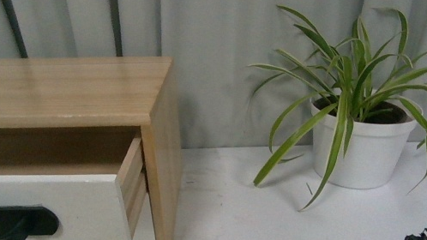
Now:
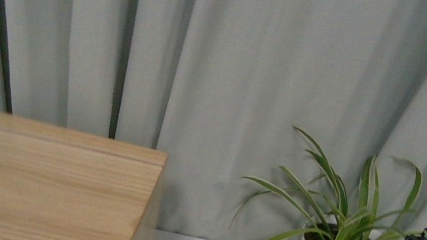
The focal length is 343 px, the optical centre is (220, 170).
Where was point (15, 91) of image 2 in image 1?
[28, 39]
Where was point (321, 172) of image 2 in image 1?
[315, 47]
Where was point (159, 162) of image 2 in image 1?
[165, 61]
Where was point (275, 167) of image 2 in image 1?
[271, 52]
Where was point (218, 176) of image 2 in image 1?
[223, 76]
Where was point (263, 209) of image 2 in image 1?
[271, 100]
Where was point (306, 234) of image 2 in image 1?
[314, 101]
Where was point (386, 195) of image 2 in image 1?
[378, 50]
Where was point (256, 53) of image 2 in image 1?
out of view
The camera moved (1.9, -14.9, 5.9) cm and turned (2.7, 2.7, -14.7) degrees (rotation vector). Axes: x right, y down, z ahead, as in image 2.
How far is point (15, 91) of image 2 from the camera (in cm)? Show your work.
Same point in image 1: (28, 39)
Lens distortion: small
Without the rotation = (28, 39) rotated by (-2.7, -2.7, 14.7) degrees = (49, 8)
Disparity in y = 8 - 91 = -83 px
Pixels from centre = 8 - 170 = -162 px
Depth = (focal length * move down - pixels from centre * move ahead) / disparity = (343 * (-14.9) - (-162) * 5.9) / (-83) = (-5110.7 - (-955.8)) / (-83) = -4154.9 / (-83) = 50.1 cm
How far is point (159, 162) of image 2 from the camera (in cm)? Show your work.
Same point in image 1: (165, 61)
Lens distortion: small
Without the rotation = (165, 61) rotated by (-2.7, -2.7, 14.7) degrees = (177, 65)
Disparity in y = 65 - 162 = -97 px
Pixels from centre = 65 - 170 = -105 px
Depth = (focal length * move down - pixels from centre * move ahead) / disparity = (343 * (-14.9) - (-105) * 5.9) / (-97) = (-5110.7 - (-619.5)) / (-97) = -4491.2 / (-97) = 46.3 cm
